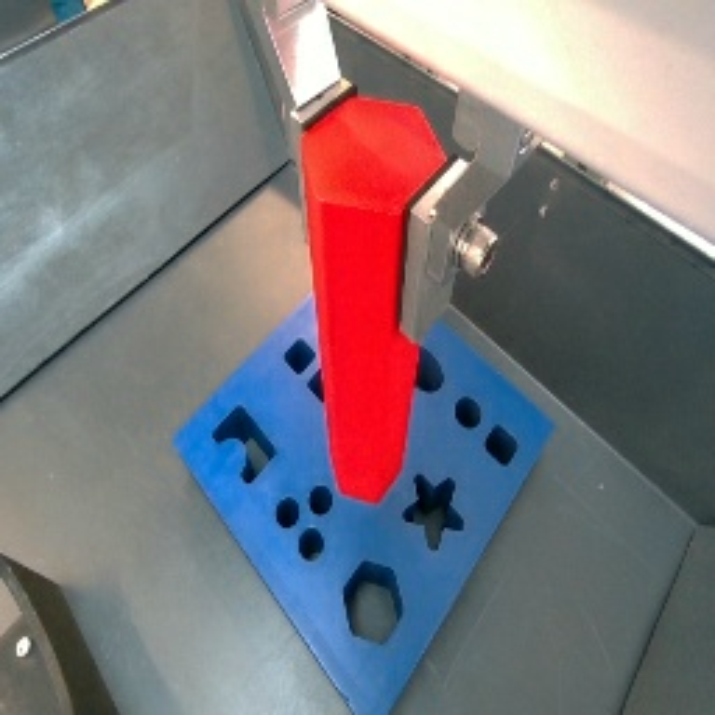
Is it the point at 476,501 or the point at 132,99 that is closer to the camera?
the point at 476,501

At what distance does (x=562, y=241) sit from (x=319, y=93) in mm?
274

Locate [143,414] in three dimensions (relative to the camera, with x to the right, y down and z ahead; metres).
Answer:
(-0.204, 0.043, 0.430)

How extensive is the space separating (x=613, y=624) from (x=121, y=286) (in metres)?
0.537

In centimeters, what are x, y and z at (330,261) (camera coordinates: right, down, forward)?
(-0.5, -2.1, 12.8)

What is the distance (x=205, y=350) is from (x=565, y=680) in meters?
0.393

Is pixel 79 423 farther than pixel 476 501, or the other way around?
pixel 79 423

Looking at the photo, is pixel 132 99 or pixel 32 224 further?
pixel 132 99

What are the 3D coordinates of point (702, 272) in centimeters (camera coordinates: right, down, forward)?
(23.0, -4.2, 28.1)

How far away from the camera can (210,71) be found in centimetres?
52.6

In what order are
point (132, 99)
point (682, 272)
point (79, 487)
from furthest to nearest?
point (132, 99)
point (79, 487)
point (682, 272)

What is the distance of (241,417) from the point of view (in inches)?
15.28

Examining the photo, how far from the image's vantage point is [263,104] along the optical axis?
1.852 ft

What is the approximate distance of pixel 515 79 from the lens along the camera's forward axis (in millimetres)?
76

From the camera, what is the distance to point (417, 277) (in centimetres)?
12.2

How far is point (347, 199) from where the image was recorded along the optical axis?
116 mm

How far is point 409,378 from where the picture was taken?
0.171 metres

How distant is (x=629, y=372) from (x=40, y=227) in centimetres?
56.9

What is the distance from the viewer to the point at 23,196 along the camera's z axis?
1.440ft

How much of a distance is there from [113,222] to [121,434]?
18.4 centimetres

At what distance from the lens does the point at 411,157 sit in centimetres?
12.3

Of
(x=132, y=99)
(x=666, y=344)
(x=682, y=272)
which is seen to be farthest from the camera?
(x=132, y=99)

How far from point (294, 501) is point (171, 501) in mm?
129
